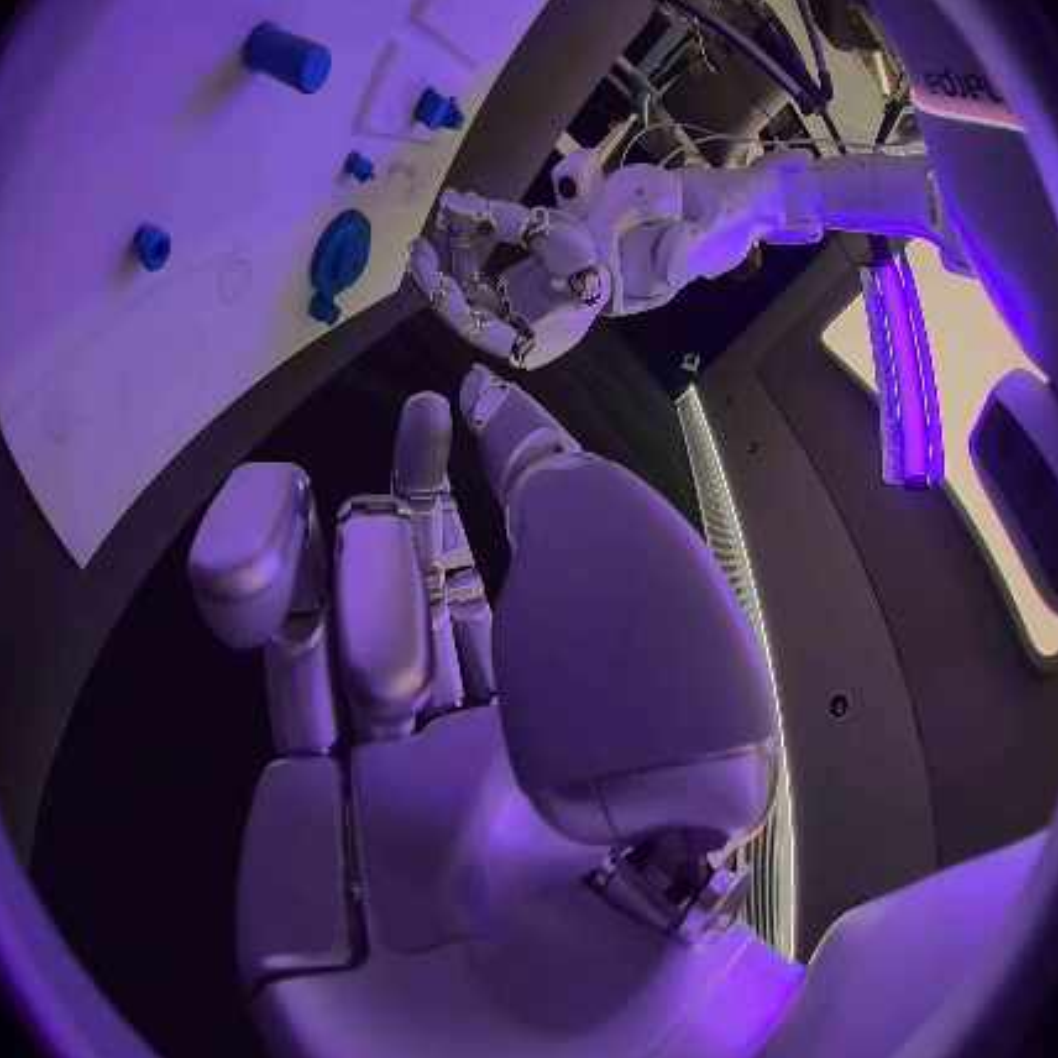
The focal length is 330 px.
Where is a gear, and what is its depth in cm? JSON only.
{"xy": [337, 248], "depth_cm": 19.6}
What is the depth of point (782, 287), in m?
2.218
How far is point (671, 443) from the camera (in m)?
2.373
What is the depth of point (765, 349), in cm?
222.7
